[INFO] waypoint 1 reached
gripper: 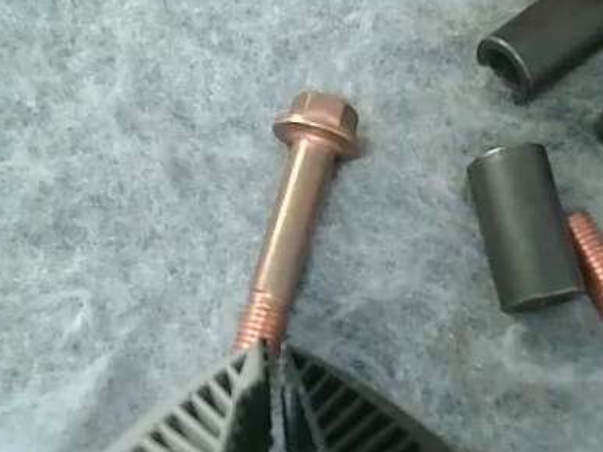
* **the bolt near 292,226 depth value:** 141 mm
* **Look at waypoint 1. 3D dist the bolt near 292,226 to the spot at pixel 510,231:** 43 mm
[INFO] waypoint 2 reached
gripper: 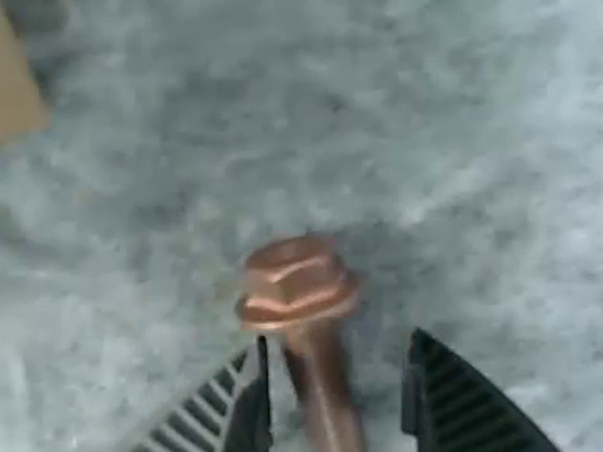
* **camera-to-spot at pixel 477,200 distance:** 125 mm
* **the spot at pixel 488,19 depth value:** 118 mm
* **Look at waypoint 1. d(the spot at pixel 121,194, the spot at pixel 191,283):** 24 mm
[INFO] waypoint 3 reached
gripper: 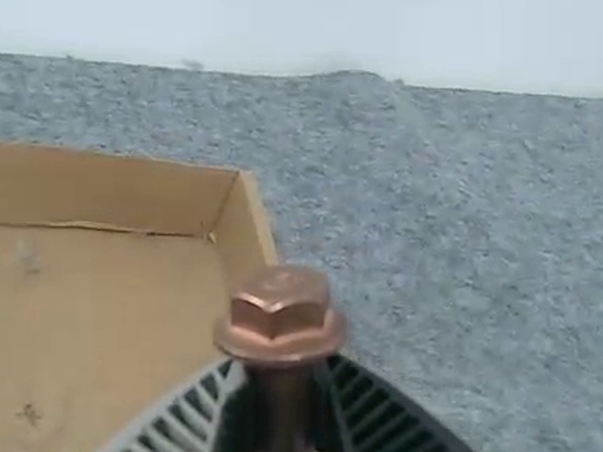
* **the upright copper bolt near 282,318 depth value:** 113 mm
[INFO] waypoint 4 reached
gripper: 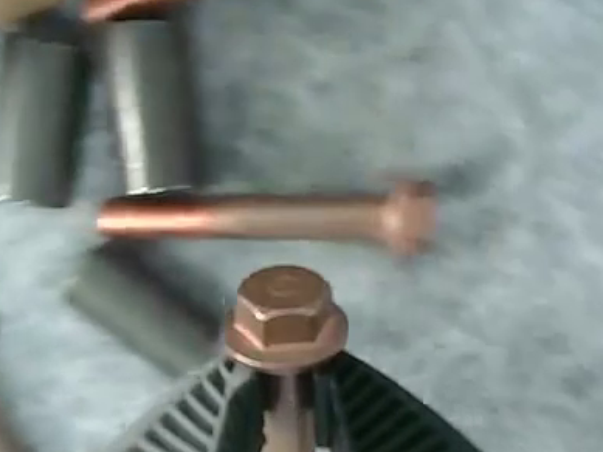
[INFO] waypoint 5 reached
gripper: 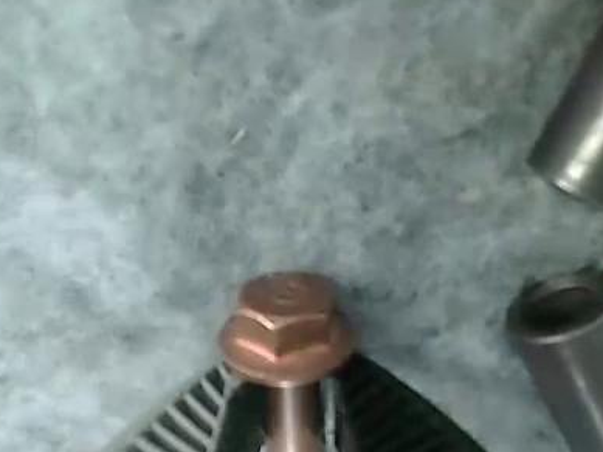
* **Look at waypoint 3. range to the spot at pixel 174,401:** 112 mm
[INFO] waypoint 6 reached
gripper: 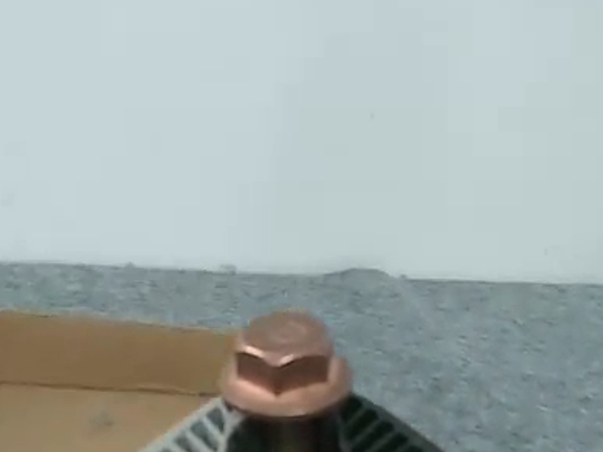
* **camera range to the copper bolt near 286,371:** 103 mm
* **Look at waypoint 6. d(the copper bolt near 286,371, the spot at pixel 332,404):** 9 mm
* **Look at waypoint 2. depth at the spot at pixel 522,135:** 122 mm
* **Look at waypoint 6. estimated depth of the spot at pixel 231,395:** 107 mm
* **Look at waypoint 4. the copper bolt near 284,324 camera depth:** 113 mm
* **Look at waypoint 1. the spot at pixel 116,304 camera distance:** 145 mm
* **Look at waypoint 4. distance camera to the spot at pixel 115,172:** 152 mm
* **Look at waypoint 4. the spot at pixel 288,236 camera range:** 145 mm
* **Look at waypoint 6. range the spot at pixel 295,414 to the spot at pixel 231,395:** 11 mm
